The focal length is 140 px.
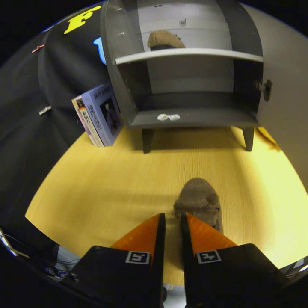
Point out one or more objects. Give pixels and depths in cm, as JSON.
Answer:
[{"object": "table", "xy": [101, 188], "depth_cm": 35.8}]

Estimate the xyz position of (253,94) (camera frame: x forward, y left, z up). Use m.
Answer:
(0.268, -0.252, 0.185)

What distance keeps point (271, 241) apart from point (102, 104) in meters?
0.65

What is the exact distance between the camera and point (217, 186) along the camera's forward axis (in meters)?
0.29

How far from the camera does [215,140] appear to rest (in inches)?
16.13

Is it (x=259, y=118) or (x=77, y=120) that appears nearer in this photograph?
(x=259, y=118)

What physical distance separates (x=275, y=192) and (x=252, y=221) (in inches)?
4.26

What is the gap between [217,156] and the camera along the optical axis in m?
0.36

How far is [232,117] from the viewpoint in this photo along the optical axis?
0.986ft

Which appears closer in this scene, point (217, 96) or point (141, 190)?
point (141, 190)

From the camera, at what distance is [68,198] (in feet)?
1.14

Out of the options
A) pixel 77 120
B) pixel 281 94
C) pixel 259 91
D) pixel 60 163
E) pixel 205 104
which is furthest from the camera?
pixel 77 120

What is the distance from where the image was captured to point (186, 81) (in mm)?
483

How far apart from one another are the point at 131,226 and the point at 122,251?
0.22 metres

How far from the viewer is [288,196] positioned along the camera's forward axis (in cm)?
20.4

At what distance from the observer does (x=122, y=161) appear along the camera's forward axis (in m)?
0.42

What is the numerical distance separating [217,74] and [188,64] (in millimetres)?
119

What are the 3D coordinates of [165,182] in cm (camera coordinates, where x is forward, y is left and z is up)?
(33.3, -2.7, -7.8)
